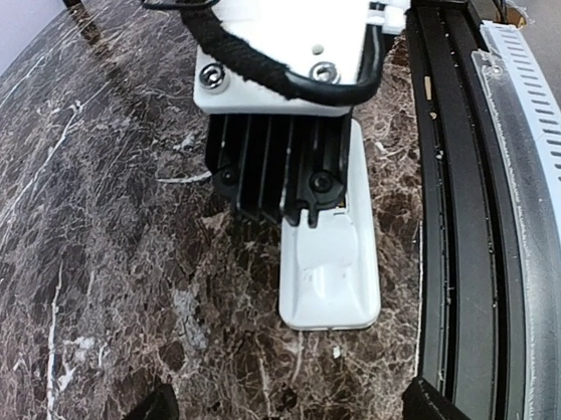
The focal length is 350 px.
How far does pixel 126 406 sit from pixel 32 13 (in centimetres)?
84.0

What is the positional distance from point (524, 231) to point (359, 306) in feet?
0.37

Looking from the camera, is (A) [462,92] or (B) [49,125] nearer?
(A) [462,92]

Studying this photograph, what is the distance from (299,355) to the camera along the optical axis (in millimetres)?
162

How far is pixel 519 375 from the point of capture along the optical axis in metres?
0.13

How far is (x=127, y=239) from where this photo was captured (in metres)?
0.22

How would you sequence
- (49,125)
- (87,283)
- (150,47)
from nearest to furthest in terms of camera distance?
(87,283) < (49,125) < (150,47)

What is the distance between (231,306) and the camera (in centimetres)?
18.1

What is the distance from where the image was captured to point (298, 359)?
0.16 metres

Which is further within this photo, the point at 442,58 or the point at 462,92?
the point at 442,58

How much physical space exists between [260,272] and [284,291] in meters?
0.03

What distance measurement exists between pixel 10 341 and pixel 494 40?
0.49m

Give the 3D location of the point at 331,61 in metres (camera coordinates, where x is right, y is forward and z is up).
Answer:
(0.011, 0.069, 0.032)

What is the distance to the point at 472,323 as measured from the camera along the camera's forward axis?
5.95 inches

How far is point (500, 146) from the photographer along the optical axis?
0.659 ft

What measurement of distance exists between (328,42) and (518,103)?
0.23m

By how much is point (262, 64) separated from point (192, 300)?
15.2 cm

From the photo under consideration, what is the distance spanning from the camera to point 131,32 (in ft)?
1.31

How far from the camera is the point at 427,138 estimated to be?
0.708 ft

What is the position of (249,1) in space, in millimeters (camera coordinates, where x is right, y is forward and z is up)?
(-8, 75, 52)

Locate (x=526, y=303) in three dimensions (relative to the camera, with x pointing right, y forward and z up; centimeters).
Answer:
(13.1, 14.7, -4.9)

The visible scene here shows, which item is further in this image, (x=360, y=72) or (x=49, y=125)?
(x=49, y=125)

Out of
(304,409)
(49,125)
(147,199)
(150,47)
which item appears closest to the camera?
(304,409)
